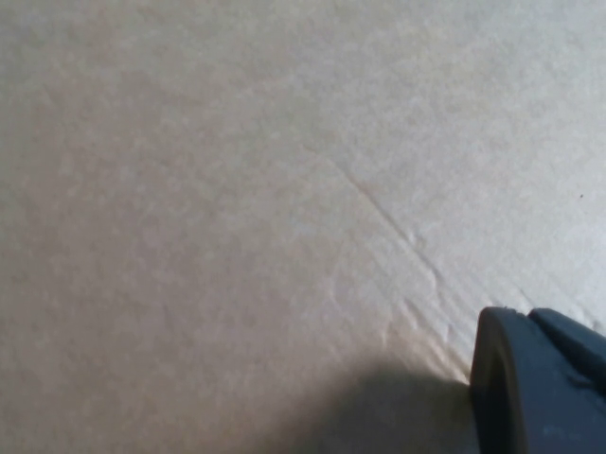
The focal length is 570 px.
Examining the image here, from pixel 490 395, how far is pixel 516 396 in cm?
2.0

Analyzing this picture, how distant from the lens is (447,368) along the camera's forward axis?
0.13 metres

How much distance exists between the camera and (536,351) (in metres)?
0.10

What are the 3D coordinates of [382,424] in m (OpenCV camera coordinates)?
(0.016, 0.041, 0.123)

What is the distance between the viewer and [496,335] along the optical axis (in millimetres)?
106

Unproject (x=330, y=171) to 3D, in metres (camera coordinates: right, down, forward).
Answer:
(0.007, -0.016, 0.147)

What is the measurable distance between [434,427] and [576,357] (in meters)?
0.04

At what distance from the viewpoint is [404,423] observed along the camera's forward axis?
12.4 cm

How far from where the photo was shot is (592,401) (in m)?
0.09

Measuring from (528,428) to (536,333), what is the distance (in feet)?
0.10

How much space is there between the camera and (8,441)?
4.04 inches

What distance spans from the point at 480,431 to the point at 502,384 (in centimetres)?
2.0

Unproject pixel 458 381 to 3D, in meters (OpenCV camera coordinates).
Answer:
(0.035, 0.034, 0.131)

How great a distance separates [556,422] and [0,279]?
0.335 ft

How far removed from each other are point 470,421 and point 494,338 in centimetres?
3.1

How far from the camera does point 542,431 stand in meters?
0.08

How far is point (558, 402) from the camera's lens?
8.4cm

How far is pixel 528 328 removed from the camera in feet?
0.35
